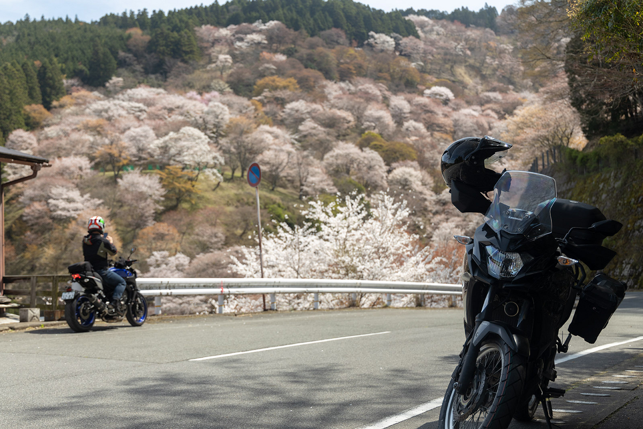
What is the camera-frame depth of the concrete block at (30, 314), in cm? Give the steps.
Edges: (19, 314), (40, 314)
Physical size across the view ~ 38.7 cm
Apparent size = 40 - 19 = 21 px
Focal length ~ 530 px
Distance from the camera = focal length * physical size / apparent size = 530 * 38.7 / 21 = 976.7 cm
